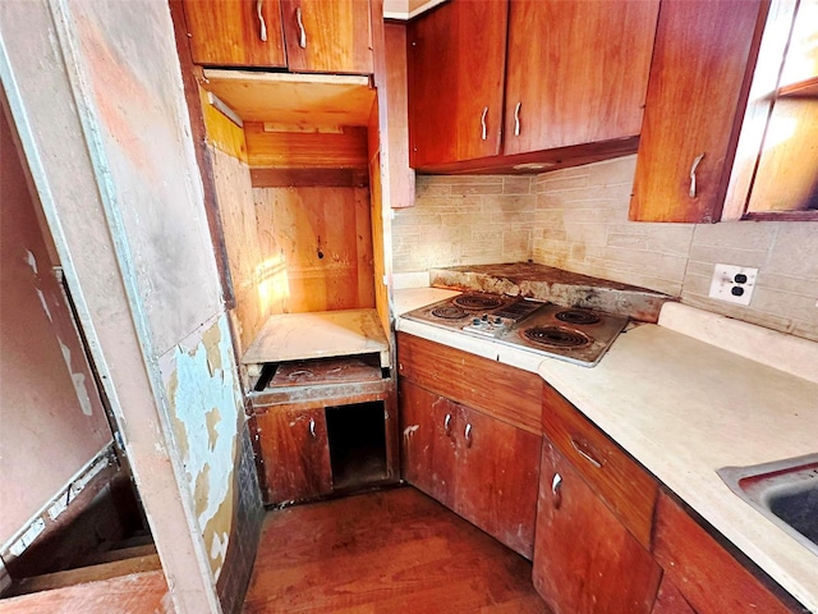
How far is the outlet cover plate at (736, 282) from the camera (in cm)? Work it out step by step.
Edges: (711, 277), (754, 287)
True size ~ 13.7 cm
Size in pixels = sqrt((754 - 711)**2 + (287 - 277)**2) = 44 px
Focal length ~ 320 px
Depth = focal length * true size / size in pixels = 320 * 13.7 / 44 = 99.6 cm
